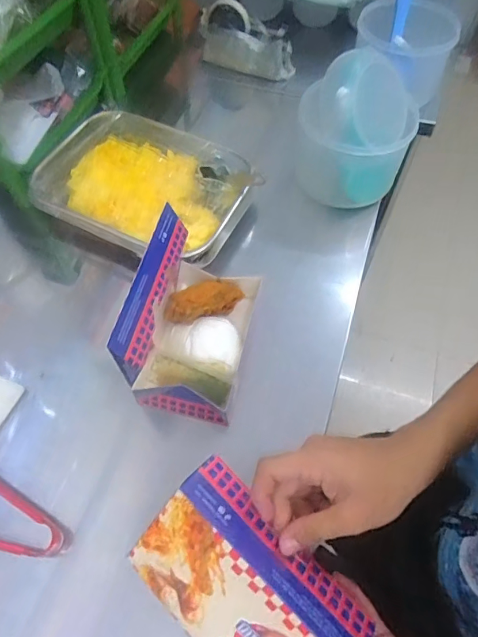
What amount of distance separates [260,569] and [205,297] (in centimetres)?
28.7

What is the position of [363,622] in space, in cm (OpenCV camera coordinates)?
(9.4, 22.8, 36.0)

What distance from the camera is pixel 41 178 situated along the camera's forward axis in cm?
61.7

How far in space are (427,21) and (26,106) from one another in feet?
2.39

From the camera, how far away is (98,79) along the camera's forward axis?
760mm

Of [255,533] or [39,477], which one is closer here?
[255,533]

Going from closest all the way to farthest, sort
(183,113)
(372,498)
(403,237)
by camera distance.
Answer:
(372,498)
(183,113)
(403,237)

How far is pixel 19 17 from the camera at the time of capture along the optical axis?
59.8cm

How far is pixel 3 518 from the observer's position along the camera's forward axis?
49.9cm

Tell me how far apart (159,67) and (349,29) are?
464 mm

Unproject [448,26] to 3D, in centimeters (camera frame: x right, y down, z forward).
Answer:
(40.5, -56.4, 81.3)

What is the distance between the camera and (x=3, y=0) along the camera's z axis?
588 millimetres

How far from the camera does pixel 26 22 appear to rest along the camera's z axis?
0.60 m

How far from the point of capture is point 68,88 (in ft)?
2.48

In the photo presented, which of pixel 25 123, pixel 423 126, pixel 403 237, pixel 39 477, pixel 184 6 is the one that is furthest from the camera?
pixel 403 237

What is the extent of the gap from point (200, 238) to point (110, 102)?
15.78 inches

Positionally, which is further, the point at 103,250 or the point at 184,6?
the point at 184,6

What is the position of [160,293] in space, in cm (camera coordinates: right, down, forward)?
(-8.1, -2.7, 46.5)

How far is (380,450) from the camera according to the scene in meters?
0.37

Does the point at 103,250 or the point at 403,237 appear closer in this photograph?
the point at 103,250

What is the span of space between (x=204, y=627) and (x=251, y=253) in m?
0.53

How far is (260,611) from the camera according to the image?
0.35 metres

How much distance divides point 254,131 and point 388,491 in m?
0.85
